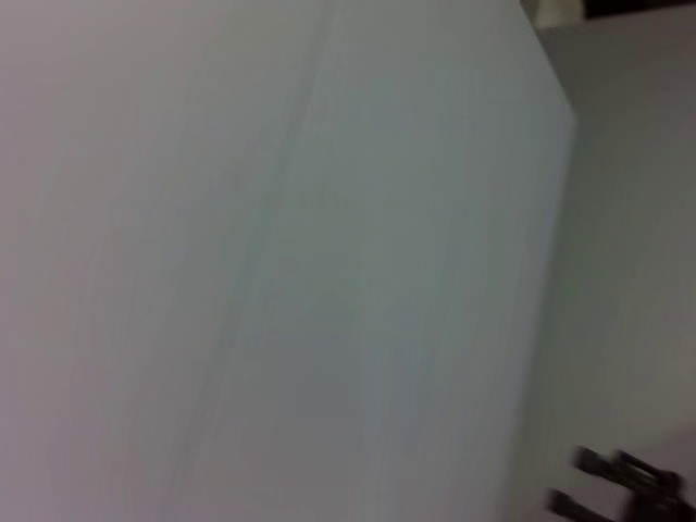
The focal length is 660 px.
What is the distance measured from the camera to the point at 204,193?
0.475 m

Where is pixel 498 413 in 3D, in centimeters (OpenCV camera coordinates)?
(25.0, 23.8, 105.6)

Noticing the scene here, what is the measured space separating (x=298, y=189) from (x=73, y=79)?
227mm

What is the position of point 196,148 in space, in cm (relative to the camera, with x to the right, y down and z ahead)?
(-10.1, -8.1, 46.5)

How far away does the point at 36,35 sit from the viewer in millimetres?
359

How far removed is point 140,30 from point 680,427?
39.00 inches

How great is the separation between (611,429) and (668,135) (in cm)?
55.2

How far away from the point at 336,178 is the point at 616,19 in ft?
3.450

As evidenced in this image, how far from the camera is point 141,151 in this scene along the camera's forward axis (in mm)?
424

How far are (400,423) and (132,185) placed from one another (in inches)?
18.38

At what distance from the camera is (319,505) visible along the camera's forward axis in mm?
638

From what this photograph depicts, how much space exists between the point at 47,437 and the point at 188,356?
0.367ft

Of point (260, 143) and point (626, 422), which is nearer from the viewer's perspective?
point (260, 143)

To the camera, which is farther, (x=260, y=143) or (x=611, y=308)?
(x=611, y=308)

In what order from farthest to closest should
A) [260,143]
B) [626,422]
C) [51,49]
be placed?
[626,422] > [260,143] > [51,49]

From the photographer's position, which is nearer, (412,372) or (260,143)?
(260,143)

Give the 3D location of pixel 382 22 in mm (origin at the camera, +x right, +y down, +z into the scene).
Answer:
(42, -244, 671)

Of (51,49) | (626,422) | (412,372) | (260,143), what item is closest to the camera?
(51,49)

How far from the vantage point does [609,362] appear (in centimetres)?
112.7

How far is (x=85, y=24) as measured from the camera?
384 mm

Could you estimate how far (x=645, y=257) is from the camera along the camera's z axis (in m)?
1.167

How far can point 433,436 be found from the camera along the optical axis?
850 millimetres

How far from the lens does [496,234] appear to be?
985 millimetres
